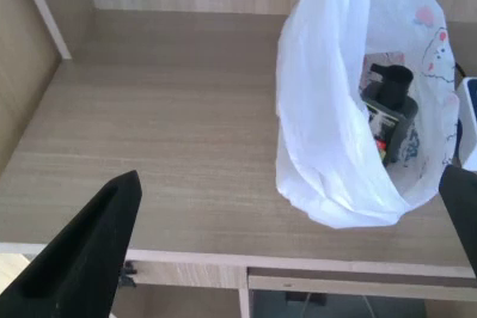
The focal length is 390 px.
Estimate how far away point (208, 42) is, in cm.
63.2
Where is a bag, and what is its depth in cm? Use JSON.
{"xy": [341, 108], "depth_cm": 35.6}
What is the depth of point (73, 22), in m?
0.60
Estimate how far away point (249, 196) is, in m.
0.47
